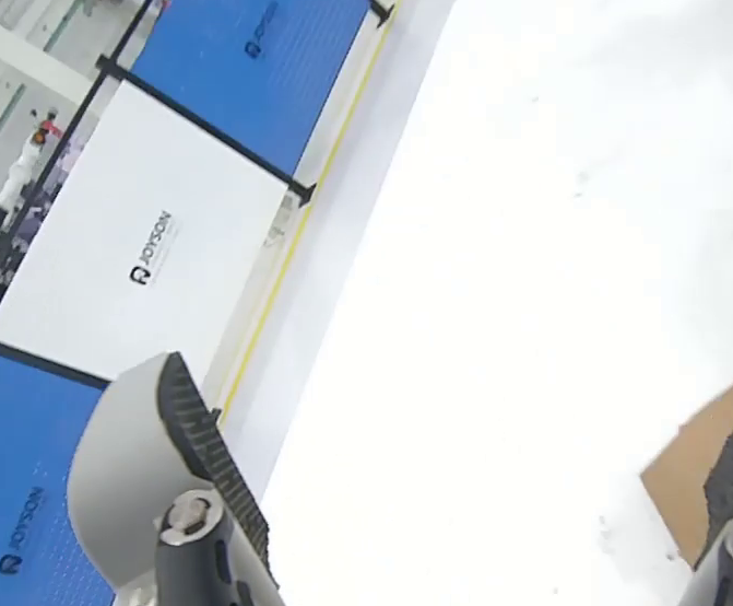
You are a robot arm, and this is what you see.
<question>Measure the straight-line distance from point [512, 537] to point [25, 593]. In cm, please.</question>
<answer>Approximately 275.7 centimeters</answer>
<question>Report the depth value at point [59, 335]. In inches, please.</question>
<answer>Approximately 97.1 inches</answer>
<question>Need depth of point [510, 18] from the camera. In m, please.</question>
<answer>Approximately 0.574 meters</answer>
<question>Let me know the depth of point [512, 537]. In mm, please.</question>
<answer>Approximately 271 millimeters</answer>
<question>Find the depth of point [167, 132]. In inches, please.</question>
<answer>Approximately 111.4 inches</answer>
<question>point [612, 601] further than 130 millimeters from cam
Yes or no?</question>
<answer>Yes</answer>
